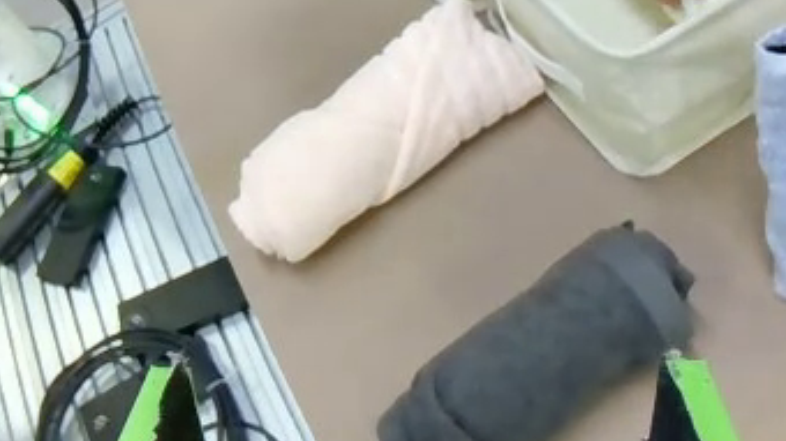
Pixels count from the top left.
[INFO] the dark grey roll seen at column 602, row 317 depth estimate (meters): 0.462
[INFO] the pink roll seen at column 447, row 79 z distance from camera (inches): 23.8
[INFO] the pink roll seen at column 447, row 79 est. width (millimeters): 88
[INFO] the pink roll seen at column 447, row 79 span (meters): 0.240
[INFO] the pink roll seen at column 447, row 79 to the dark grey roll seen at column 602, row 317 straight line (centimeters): 22.0
